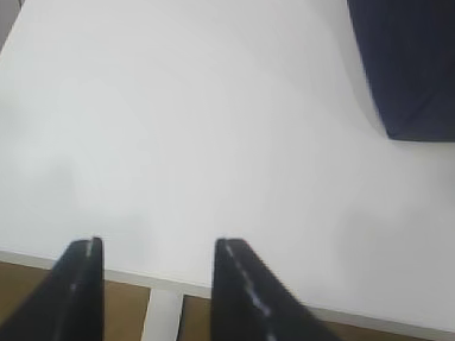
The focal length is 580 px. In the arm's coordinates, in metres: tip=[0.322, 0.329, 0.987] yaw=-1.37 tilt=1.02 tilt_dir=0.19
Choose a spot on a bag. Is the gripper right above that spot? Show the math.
Bag: at (440, 16)
Where the gripper would land: below the image
Offset right in the image: about 0.154 m
Offset up in the image: about 0.195 m
Image right, in the arm's axes = (cos(yaw), sin(yaw)) = (cos(-1.37), sin(-1.37)) = (0.199, -0.980)
Image up, in the arm's axes = (-sin(yaw), cos(yaw)) = (0.980, 0.199)
Move = offset right * image right + offset up * image up = 0.154 * (0.199, -0.980) + 0.195 * (0.980, 0.199) = (0.222, -0.112) m
New position = tip + move = (0.322, 0.329) + (0.222, -0.112) = (0.544, 0.217) m
Distance to move = sqrt(0.222^2 + (-0.112)^2) = 0.249 m
Lined up (within 0.02 m)? 0.249 >= 0.02, so no
